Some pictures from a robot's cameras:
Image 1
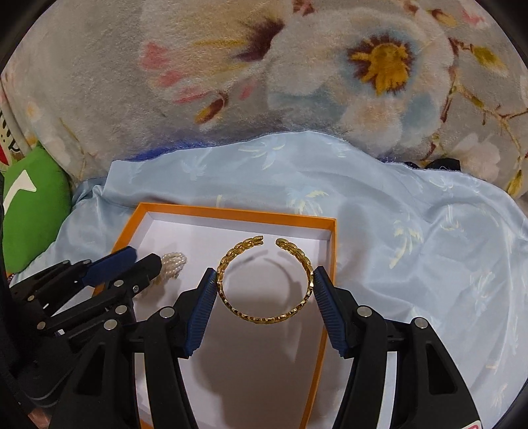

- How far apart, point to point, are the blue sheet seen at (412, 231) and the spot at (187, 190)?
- Approximately 22.3cm
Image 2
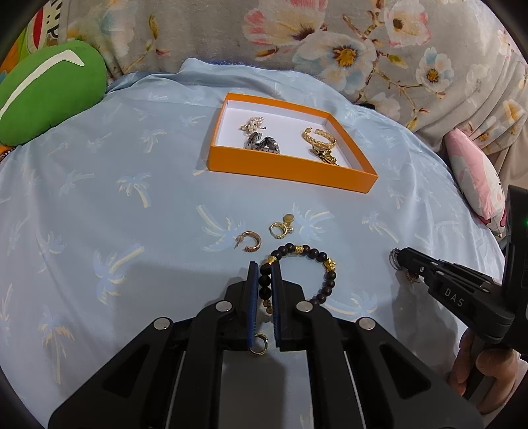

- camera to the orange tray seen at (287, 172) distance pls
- Approximately 21.7cm
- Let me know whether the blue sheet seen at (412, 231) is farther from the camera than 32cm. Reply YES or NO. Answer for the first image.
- NO
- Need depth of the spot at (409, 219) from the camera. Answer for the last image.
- Approximately 23.6cm
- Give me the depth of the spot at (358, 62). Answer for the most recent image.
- Approximately 37.9cm
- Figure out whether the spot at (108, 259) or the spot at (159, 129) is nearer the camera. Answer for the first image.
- The spot at (108, 259)
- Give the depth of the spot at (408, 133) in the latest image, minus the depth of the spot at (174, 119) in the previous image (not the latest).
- 28.6cm
